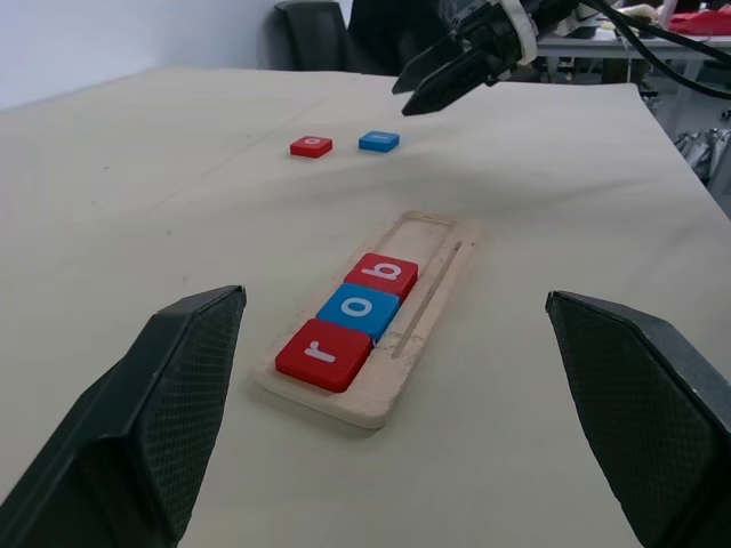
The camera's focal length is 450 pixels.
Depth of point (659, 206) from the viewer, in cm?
33.9 cm
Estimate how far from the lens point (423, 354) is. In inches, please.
8.5 in
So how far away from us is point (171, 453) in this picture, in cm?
6.5 cm
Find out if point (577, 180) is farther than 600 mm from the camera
no
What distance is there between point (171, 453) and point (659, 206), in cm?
37.9 cm
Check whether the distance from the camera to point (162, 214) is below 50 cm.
yes
